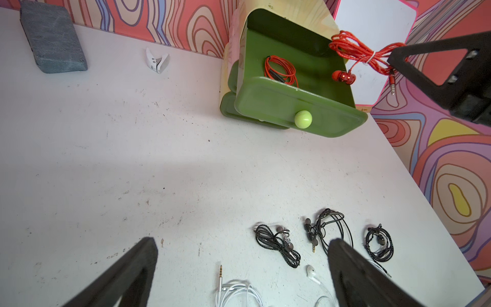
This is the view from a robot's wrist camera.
what in-plane offset gets the end effector aligned with the round knob at 302,116 in the wrist cam view -> 0.077 m right, 0.021 m up.
Estimate how far from the lens the round knob at 302,116 is. -> 0.235 m.
